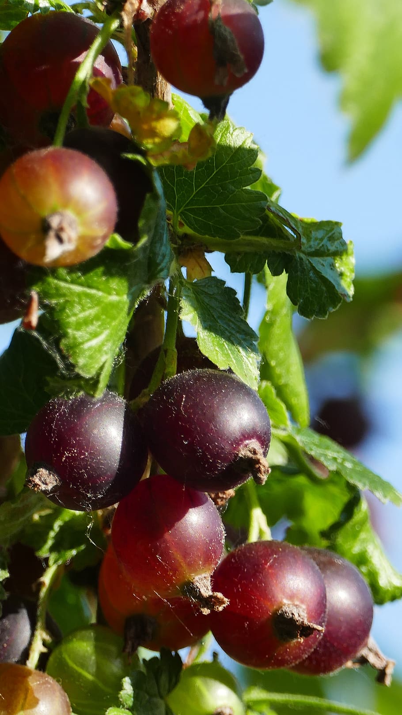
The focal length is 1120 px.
Query: Looking at the picture, what's the actual width of the dark purple gooseberry at [208, 430]? In millimetres, please. Just the number.
Result: 13
Query: To pick up the ripe red gooseberry at [168, 540], how wide is it across? In millimetres, please. Just the number.
Result: 13
Query: Next, the distance between the green stem at [84, 76] and the yellowing leaf at [156, 126]. In millimetres, please. Just the number.
Result: 10
Query: Estimate how far from the lens the yellowing leaf at [156, 126] is. In millimetres, please. Just the number.
Result: 121
Query: How far apart are the lobed green leaf at [105, 296] and the dark purple gooseberry at [208, 430] in real space, point to point? In millimetres, please. Just the number.
Result: 18
